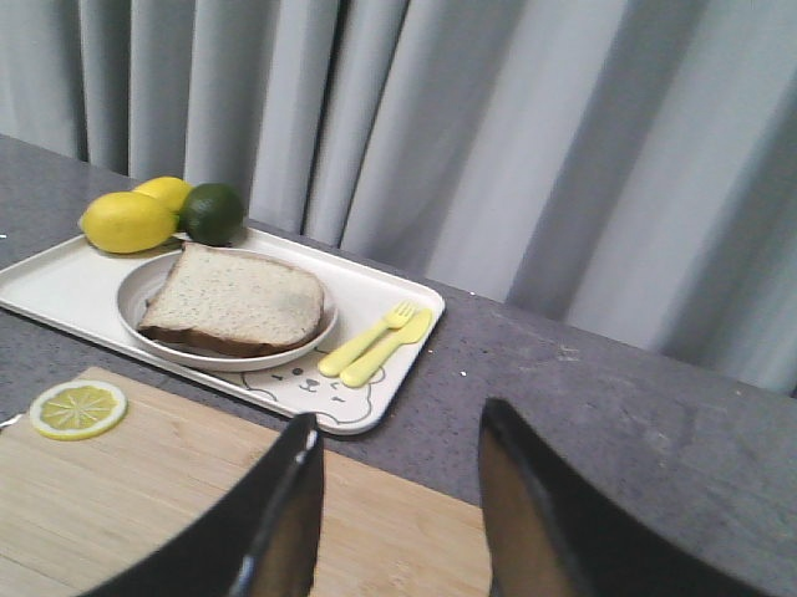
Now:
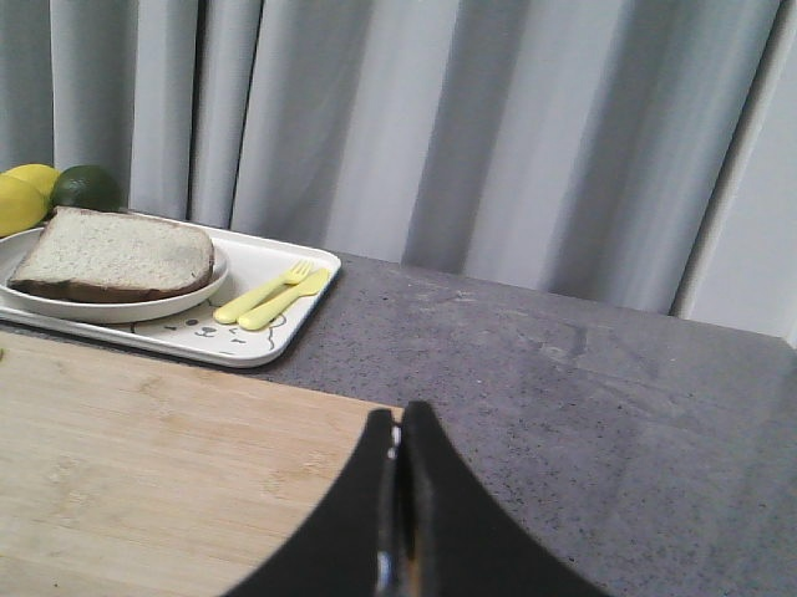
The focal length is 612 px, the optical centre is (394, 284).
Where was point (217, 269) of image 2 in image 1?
[325, 314]
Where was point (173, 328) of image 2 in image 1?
[280, 378]
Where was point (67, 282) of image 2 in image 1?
[189, 331]
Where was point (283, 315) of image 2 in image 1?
[383, 368]
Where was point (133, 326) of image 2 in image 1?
[244, 374]
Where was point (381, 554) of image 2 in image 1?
on the gripper
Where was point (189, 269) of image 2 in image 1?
[300, 321]
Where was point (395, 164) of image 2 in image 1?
[512, 203]
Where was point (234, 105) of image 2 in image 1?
[356, 131]
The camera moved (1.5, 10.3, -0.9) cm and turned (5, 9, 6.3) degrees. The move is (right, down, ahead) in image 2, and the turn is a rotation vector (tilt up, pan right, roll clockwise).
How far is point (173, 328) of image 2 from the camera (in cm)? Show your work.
Match in image 1: (280, 378)
Lens distortion: small
Without the rotation = (280, 378) rotated by (-5, -9, -6.3) degrees = (189, 457)
Shift in y = 457 - 328 = 129 px
Pixels from centre = 457 - 284 = 173 px
Depth = (focal length * move down - pixels from centre * move ahead) / shift = (612 * 10.3 - 173 * (-0.9)) / 129 = (6303.6 - (-155.7)) / 129 = 6459.3 / 129 = 50.1 cm
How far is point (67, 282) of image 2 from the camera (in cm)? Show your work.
Match in image 1: (189, 331)
Lens distortion: small
Without the rotation = (189, 331) rotated by (-5, -9, -6.3) degrees = (82, 420)
Shift in y = 420 - 282 = 138 px
Pixels from centre = 420 - 284 = 136 px
Depth = (focal length * move down - pixels from centre * move ahead) / shift = (612 * 10.3 - 136 * (-0.9)) / 138 = (6303.6 - (-122.4)) / 138 = 6426 / 138 = 46.6 cm
